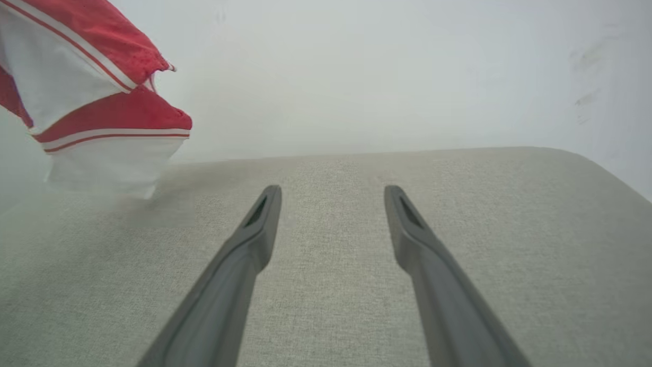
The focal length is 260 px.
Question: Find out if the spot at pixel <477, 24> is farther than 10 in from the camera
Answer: yes

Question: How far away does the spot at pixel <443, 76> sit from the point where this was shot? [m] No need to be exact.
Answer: 0.52 m or so.

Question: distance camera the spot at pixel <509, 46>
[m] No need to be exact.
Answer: Looks like 0.48 m.

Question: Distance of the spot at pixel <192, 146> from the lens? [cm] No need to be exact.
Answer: It's roughly 69 cm from the lens.

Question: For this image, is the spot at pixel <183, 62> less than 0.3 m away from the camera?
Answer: no

